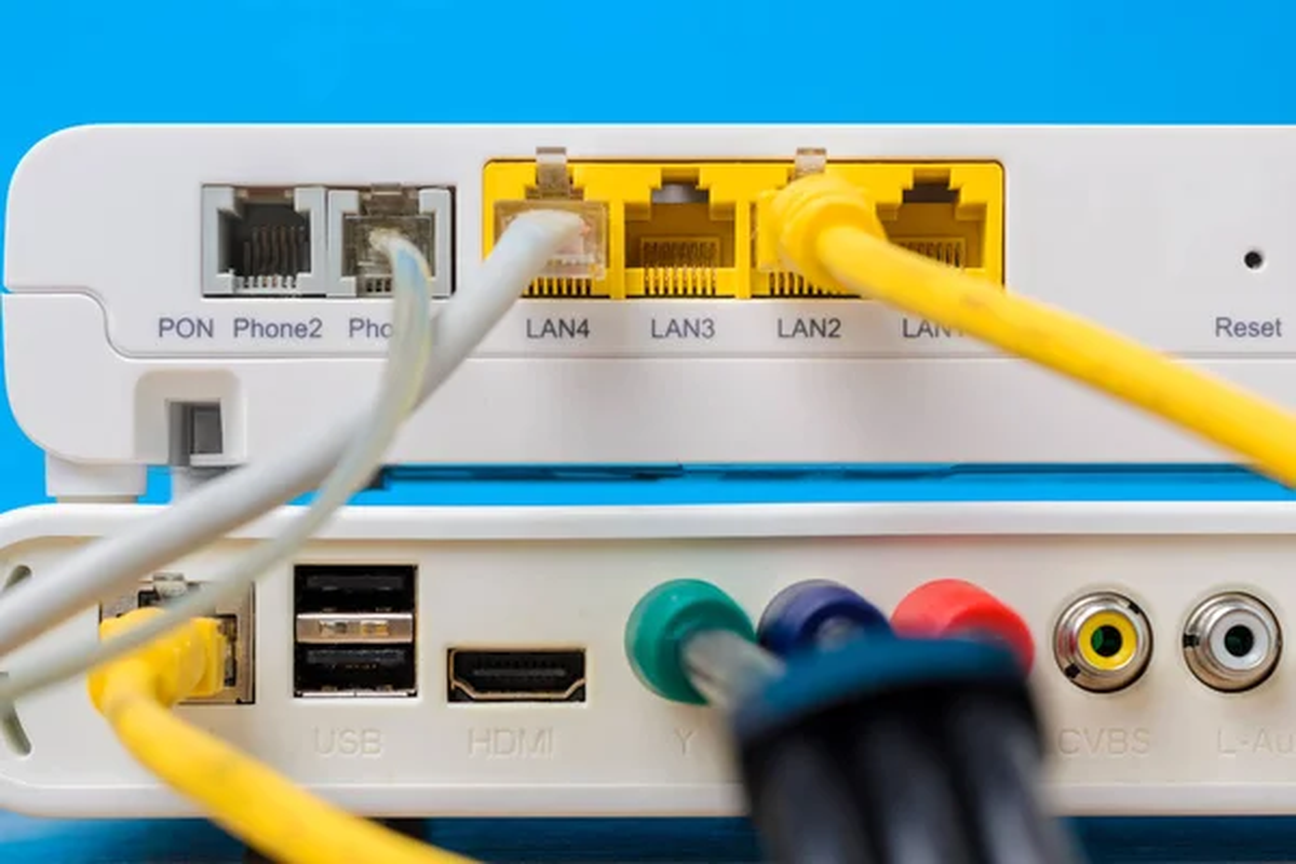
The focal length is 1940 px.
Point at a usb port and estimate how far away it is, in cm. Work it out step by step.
Position in the image: (355, 629)
Endpoints: (353, 694), (359, 564)
Size in pixels = √((359 - 353)² + (694 - 564)²) = 130 px
Actual size ≈ 1.4 cm
Depth = focal length · actual size / size in pixels = 1940 · 1.4 / 130 = 20.9 cm
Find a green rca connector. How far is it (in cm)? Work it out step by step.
Position in the image: (696, 644)
Endpoints: (631, 614), (767, 679)
Size in pixels = √((767 - 631)² + (679 - 614)²) = 151 px
Actual size ≈ 1.5 cm
Depth = focal length · actual size / size in pixels = 1940 · 1.5 / 151 = 19.3 cm
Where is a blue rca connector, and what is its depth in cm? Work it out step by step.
Position in the image: (817, 618)
Endpoints: (761, 623), (882, 614)
Size in pixels = √((882 - 761)² + (623 - 614)²) = 121 px
Actual size ≈ 1.2 cm
Depth = focal length · actual size / size in pixels = 1940 · 1.2 / 121 = 19.2 cm
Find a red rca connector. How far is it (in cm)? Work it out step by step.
Position in the image: (962, 616)
Endpoints: (901, 601), (1033, 640)
Size in pixels = √((1033 - 901)² + (640 - 601)²) = 138 px
Actual size ≈ 1.4 cm
Depth = focal length · actual size / size in pixels = 1940 · 1.4 / 138 = 19.7 cm
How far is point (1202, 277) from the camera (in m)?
0.22
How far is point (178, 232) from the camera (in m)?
0.21
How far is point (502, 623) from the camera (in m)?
0.21
